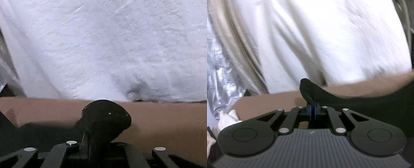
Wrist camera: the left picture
the surface at (167,63) camera depth (mm):
361
depth to the surface at (133,13) (mm):
351
distance between the surface at (192,12) and the surface at (135,107) (mm):
197
estimated depth of the surface at (206,110) (mm):
205
depth to the surface at (192,12) (mm):
298
depth reading for the surface at (135,107) (mm):
274
